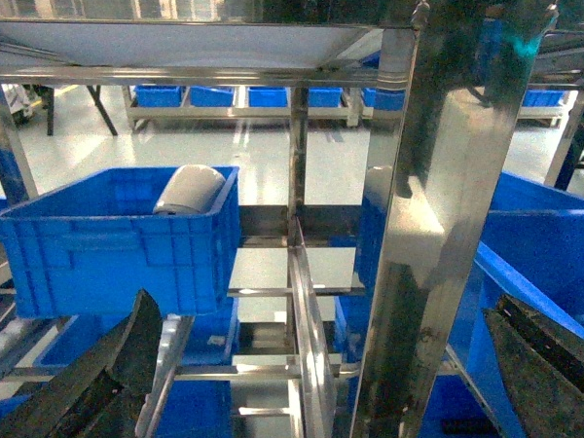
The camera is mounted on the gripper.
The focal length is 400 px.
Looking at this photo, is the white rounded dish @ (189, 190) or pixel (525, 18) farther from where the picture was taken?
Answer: the white rounded dish @ (189, 190)
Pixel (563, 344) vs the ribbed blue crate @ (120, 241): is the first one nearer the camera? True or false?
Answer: true
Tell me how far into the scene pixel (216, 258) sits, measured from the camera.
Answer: 61.3 cm
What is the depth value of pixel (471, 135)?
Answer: 12.9 cm
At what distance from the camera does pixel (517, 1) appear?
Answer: 10.9 cm
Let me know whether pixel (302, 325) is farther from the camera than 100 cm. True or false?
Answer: false
